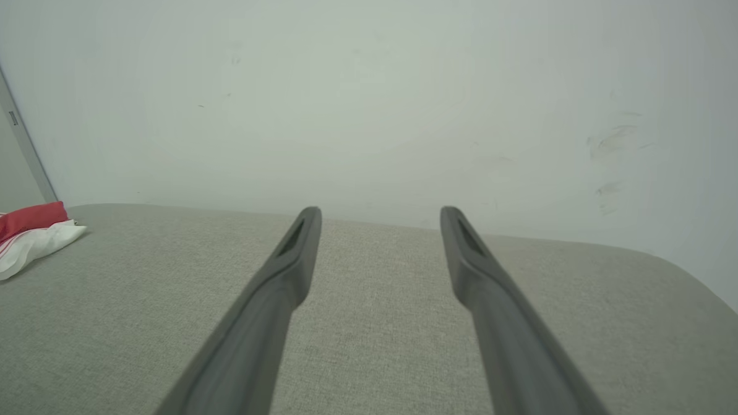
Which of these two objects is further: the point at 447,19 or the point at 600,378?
the point at 447,19

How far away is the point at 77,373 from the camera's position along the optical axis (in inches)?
9.95

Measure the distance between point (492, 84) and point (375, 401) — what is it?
52.5 cm

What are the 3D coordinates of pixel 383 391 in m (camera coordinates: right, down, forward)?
(0.011, 0.143, 0.235)

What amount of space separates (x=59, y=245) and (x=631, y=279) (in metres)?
0.77

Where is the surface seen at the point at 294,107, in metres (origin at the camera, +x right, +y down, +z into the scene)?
(-0.156, -0.209, 0.626)

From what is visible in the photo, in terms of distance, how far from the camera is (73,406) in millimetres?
229

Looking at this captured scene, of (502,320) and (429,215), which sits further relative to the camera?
(429,215)

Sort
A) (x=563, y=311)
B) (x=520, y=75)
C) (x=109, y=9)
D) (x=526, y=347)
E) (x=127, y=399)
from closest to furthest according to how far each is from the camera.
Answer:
(x=526, y=347) < (x=127, y=399) < (x=563, y=311) < (x=520, y=75) < (x=109, y=9)

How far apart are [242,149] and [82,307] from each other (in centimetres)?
44.5

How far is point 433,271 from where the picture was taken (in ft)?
1.20

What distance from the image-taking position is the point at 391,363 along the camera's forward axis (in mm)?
256

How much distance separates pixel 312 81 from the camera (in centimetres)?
59.6

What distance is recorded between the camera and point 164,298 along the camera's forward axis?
0.33 m

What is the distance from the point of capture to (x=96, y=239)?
1.474 ft

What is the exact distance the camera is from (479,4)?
0.48 m

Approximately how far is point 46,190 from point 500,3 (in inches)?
50.78

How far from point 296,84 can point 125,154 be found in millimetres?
522

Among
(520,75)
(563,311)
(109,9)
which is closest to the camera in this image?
(563,311)

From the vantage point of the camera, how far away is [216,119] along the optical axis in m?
0.68

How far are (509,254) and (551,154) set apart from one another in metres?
0.28

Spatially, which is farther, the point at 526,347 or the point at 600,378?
the point at 600,378

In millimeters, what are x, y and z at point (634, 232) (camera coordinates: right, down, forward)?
(542, 52, 586)
